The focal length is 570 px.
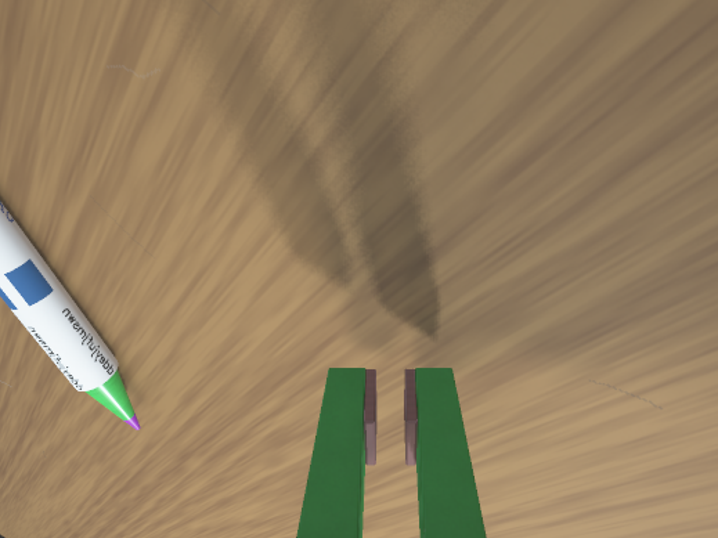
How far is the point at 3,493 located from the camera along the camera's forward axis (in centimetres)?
38.4

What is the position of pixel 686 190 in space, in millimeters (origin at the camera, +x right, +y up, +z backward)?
(54, 13, -93)

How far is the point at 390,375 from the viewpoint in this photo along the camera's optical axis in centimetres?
15.3

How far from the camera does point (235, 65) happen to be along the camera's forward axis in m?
0.111

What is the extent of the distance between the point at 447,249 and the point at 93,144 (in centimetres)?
9.0

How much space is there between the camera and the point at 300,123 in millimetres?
114

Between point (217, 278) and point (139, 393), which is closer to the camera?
point (217, 278)

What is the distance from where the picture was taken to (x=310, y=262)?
13.8 centimetres

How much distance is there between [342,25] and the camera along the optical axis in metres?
0.098

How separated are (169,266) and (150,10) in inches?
2.77

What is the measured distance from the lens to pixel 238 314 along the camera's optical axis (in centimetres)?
16.2

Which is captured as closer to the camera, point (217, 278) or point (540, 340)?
point (540, 340)

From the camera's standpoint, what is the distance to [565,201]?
0.103 metres

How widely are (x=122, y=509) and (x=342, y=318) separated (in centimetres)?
23.6

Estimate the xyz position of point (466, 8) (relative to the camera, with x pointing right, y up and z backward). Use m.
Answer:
(0.017, 0.041, -0.089)

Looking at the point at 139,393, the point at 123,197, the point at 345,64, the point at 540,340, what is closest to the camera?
the point at 345,64

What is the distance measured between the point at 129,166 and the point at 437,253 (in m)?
0.078

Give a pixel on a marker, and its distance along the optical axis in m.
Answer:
(24, 278), 0.173 m
